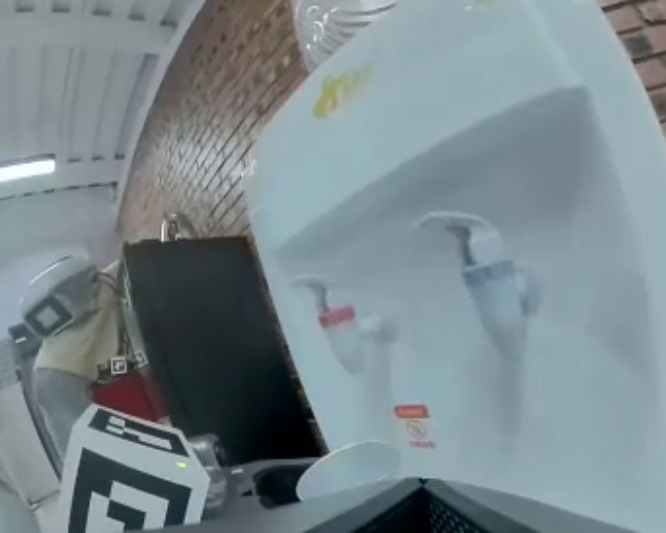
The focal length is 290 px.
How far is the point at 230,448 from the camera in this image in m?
0.764

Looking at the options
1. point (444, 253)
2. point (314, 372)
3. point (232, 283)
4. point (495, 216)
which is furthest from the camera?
point (232, 283)

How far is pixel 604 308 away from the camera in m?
0.096

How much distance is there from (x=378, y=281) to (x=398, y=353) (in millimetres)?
59

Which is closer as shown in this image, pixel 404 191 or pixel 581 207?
pixel 581 207

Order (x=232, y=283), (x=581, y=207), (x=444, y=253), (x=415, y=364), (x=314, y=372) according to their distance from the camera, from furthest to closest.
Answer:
(x=232, y=283) → (x=314, y=372) → (x=415, y=364) → (x=444, y=253) → (x=581, y=207)

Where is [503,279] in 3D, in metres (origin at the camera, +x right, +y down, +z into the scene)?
(0.082, 0.003, 0.129)

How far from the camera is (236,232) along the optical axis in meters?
1.168

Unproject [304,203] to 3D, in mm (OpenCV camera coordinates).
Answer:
(-21, -46, 229)

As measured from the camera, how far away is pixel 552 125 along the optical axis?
0.108 metres

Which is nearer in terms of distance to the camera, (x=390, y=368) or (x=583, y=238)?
(x=583, y=238)

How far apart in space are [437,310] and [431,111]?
11.5 cm

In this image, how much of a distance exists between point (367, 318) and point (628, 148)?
0.581 feet

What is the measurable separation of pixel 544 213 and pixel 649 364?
0.090m

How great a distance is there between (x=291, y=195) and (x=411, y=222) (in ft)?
0.362

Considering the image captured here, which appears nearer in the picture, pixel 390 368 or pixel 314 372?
pixel 390 368

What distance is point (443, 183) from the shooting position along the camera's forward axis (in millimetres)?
149

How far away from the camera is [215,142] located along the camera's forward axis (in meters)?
1.246

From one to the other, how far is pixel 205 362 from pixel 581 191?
913mm

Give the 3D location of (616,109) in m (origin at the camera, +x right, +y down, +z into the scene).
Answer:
(0.109, -0.077, 0.087)

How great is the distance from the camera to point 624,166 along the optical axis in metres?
0.086

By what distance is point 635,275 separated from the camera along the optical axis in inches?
3.31

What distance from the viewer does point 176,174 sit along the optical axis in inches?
62.78
